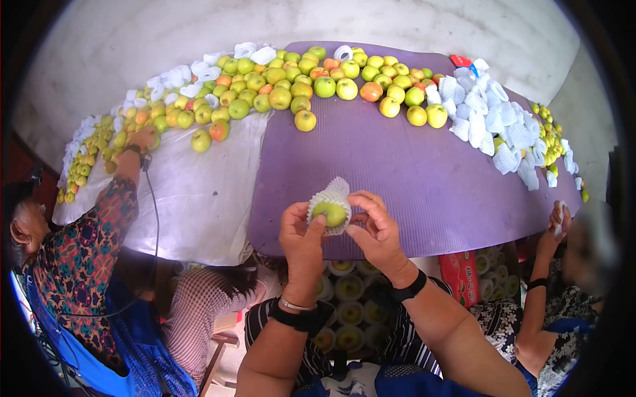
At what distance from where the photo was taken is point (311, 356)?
0.320 metres

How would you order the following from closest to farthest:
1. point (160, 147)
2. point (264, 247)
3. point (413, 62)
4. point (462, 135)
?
point (264, 247) → point (462, 135) → point (160, 147) → point (413, 62)

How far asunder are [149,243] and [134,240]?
82 millimetres

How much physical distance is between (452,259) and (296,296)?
69.9cm

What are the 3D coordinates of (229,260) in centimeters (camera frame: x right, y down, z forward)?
(-16.0, 12.3, 35.9)

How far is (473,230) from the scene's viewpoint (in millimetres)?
374

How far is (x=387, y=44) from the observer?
2.065ft

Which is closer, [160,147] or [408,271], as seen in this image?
[408,271]

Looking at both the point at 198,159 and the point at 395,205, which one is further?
the point at 198,159

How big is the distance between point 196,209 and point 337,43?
79.0cm

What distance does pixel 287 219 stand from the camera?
0.307m

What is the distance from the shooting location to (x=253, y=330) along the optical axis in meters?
0.304

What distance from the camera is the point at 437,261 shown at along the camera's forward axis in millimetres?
760

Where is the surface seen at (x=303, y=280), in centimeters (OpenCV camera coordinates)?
(-1.2, 12.0, 27.3)

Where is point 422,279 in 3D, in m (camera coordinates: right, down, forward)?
(0.179, 0.133, 0.274)

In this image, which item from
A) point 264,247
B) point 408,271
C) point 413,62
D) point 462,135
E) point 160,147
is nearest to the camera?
point 408,271

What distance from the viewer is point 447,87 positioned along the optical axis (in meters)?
0.498

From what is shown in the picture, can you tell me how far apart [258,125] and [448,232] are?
55.8 cm

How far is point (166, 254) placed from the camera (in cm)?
39.8

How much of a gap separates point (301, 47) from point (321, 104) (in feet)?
1.238

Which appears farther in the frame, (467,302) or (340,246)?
(467,302)

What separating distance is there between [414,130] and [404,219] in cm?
27.1

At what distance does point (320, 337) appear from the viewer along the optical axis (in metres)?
0.440
